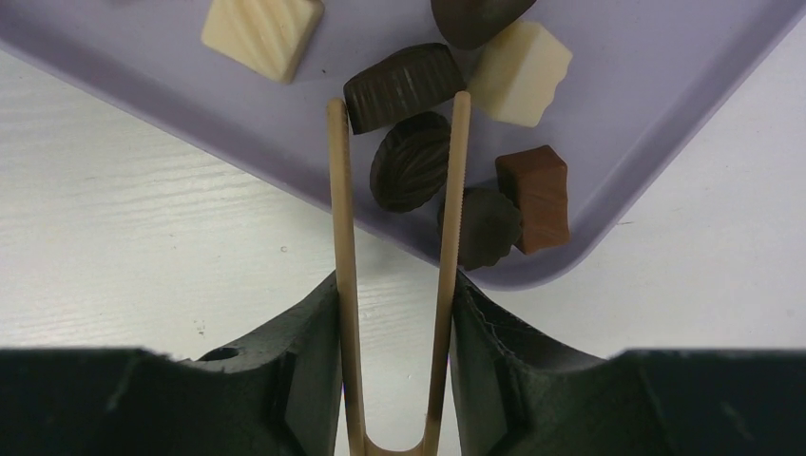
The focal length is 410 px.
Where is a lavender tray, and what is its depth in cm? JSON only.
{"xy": [667, 54], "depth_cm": 13.7}
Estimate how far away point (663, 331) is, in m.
0.203
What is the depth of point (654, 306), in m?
0.194
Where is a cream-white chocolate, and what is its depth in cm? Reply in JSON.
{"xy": [522, 70], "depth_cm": 11.1}
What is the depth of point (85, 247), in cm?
14.5
